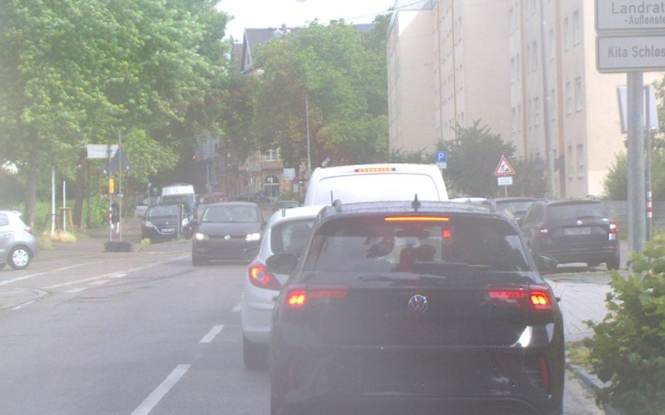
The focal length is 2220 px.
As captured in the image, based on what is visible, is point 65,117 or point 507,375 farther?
point 65,117

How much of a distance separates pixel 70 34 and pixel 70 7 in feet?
3.94

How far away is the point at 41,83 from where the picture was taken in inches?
2791

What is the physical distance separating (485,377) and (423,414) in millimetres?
565

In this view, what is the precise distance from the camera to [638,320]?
15040 millimetres

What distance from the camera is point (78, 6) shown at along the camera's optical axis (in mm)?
70696

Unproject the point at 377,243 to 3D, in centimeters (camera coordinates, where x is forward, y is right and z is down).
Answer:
(1287, 26, 20)

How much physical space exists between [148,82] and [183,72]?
3.97 feet

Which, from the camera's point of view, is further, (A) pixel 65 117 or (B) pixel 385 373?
(A) pixel 65 117

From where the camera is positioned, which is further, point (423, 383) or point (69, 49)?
point (69, 49)

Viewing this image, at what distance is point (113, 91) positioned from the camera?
231ft

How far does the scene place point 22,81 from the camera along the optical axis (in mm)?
71526

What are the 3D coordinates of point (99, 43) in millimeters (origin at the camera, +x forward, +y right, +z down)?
(69197, -7238, -5086)

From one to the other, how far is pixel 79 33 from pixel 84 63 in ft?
3.17

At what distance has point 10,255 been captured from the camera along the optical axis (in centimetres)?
5171

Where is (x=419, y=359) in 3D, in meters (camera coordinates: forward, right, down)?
(12.71, 0.50, 0.87)

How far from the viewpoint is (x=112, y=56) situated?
7009 cm

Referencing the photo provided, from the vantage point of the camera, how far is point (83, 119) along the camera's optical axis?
68.8 metres

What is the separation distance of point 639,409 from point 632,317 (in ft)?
8.23

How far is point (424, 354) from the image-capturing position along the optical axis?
12684 mm

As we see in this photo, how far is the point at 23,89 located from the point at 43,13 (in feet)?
8.84
